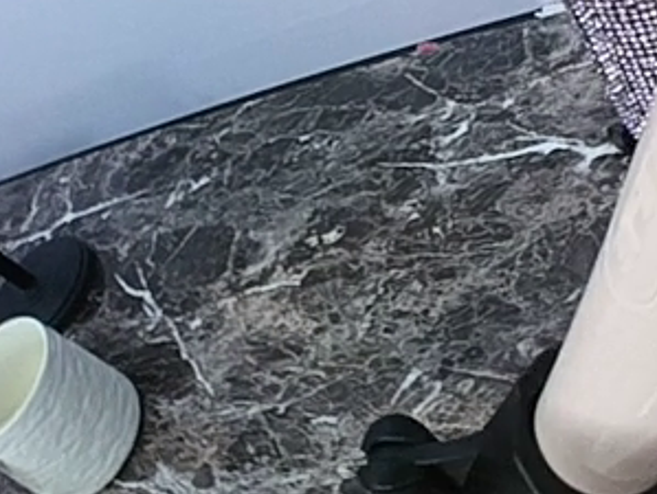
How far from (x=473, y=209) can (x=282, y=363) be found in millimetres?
144

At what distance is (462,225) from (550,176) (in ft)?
0.193

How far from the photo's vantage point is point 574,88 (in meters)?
0.456

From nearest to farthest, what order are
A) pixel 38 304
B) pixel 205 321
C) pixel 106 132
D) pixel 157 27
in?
1. pixel 205 321
2. pixel 38 304
3. pixel 157 27
4. pixel 106 132

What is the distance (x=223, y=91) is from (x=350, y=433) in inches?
15.32

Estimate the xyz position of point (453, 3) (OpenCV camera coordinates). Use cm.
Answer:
(9.7, -18.8, 55.8)

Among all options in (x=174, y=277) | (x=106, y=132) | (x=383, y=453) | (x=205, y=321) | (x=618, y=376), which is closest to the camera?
(x=618, y=376)

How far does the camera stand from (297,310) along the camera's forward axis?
46.0 centimetres

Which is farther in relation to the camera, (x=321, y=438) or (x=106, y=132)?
(x=106, y=132)

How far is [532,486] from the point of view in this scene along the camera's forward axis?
0.148 m

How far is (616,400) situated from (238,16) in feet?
1.795

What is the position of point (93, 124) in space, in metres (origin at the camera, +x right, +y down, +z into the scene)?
(-0.241, -0.125, 0.740)

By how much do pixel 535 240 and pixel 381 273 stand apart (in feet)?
0.308

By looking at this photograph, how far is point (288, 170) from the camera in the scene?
0.550 m

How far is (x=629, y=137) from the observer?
0.396 metres

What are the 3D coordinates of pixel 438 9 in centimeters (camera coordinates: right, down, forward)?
(8.6, -18.5, 56.4)

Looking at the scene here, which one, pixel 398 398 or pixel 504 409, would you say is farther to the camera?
pixel 398 398

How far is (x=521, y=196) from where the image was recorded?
42.6cm

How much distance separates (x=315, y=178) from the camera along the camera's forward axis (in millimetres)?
529

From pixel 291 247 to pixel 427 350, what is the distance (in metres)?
0.139

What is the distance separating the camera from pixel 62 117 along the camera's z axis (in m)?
0.742

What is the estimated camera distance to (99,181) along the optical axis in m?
0.680

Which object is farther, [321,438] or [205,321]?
[205,321]
